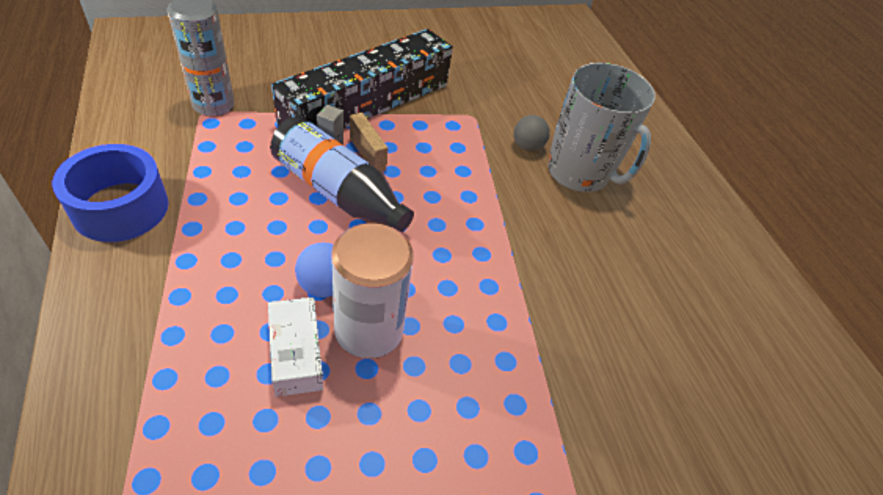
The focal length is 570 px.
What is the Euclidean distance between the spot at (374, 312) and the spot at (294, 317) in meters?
0.092
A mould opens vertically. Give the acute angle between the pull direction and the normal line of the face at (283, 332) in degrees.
0
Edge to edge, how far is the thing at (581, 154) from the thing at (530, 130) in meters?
0.008
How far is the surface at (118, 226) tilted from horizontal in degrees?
90
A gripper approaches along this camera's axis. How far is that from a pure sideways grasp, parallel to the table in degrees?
49
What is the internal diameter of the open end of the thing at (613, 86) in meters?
0.089
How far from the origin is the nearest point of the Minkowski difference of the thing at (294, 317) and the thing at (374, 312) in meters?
0.016
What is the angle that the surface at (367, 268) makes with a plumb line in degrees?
90
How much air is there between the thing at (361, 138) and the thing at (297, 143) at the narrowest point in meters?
0.023
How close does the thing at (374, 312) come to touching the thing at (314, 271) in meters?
0.010
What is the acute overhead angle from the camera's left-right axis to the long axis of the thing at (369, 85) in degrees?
41
